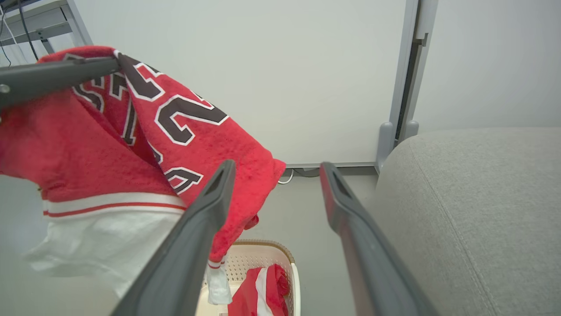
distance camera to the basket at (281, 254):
18.9 in
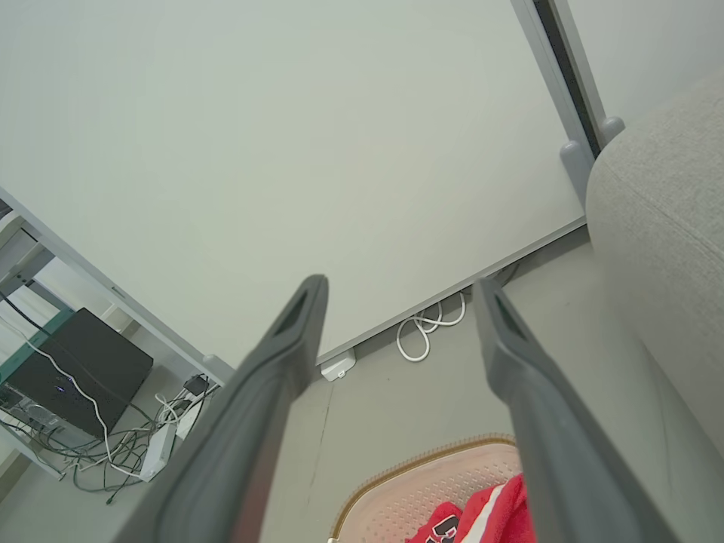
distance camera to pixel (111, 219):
31.1 in
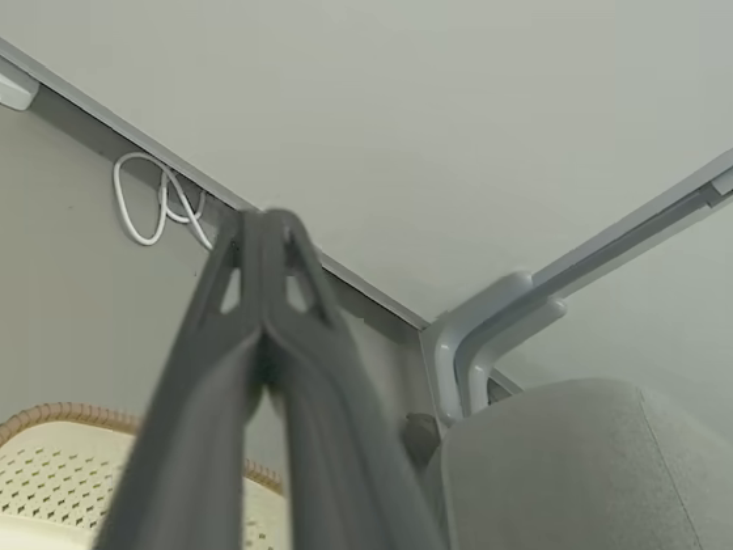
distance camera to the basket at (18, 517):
19.0 in
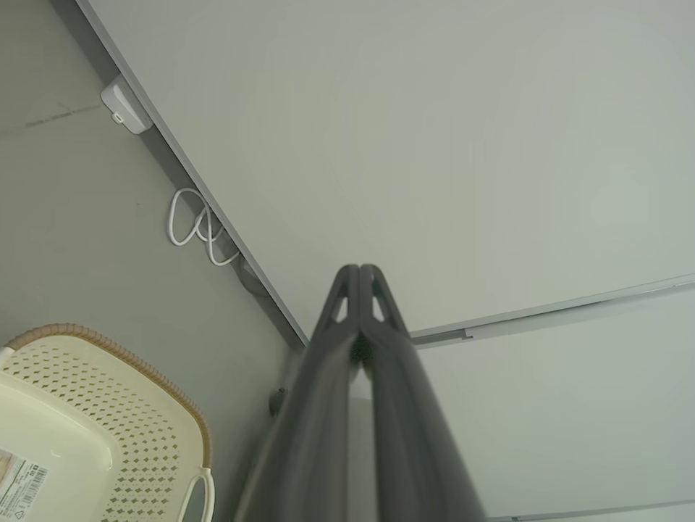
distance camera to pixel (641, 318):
31.0 in
